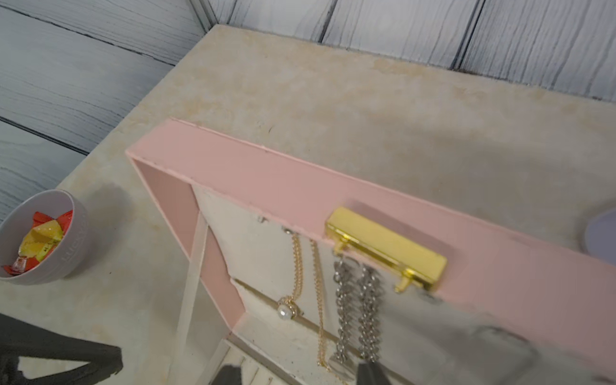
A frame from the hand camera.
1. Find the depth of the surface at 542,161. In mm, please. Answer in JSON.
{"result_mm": 352}
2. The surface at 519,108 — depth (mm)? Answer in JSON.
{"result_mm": 392}
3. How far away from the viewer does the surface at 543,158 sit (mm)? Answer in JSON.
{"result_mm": 354}
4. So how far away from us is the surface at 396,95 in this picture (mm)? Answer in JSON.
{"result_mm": 442}
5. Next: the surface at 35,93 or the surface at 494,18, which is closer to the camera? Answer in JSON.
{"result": "surface at 494,18"}
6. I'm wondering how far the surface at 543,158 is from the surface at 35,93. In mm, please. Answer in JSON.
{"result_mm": 703}
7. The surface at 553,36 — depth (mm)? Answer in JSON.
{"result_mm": 355}
